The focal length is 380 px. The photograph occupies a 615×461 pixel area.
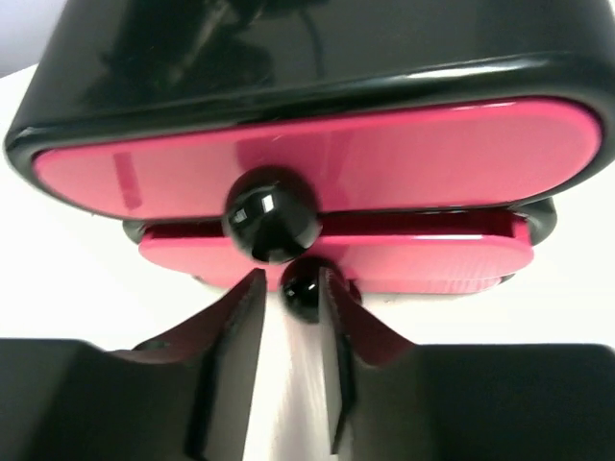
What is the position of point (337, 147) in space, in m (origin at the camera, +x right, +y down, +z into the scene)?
(0.008, -0.024, 0.102)

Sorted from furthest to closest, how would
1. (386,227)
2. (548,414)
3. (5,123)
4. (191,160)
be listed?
1. (5,123)
2. (386,227)
3. (191,160)
4. (548,414)

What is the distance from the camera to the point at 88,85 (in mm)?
113

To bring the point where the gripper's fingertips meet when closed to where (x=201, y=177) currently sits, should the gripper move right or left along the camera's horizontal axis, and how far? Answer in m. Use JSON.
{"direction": "left", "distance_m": 0.028}

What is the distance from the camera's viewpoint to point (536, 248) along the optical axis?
0.238 metres

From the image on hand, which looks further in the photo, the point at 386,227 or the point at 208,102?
the point at 386,227

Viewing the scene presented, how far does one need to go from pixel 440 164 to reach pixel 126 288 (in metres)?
0.273

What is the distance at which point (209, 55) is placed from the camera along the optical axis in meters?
0.105

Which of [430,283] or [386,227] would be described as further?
[430,283]

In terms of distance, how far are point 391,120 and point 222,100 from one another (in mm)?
43

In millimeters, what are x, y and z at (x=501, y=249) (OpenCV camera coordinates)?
(73, 5, 142)

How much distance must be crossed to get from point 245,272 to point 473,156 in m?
0.137

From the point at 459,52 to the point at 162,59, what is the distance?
3.20 inches

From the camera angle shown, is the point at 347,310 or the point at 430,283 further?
the point at 430,283

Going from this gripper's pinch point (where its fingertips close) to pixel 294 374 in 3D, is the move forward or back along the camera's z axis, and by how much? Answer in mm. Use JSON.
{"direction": "forward", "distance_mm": 94}

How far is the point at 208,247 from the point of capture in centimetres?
17.2

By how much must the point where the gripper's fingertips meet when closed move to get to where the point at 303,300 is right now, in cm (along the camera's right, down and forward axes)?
(0.4, 0.9, 0.4)

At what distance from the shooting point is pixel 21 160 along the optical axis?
12.0 centimetres

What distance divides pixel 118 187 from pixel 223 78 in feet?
0.201

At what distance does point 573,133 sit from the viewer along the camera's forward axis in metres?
0.093

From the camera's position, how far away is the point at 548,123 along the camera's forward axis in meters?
0.090

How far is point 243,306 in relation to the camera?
0.336ft

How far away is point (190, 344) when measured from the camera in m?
0.076

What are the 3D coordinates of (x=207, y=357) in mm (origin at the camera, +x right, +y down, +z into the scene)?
(-18, 22, 67)

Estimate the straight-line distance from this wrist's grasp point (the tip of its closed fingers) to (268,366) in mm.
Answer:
124

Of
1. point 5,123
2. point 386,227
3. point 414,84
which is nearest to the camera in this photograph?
point 414,84

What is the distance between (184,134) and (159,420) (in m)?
0.077
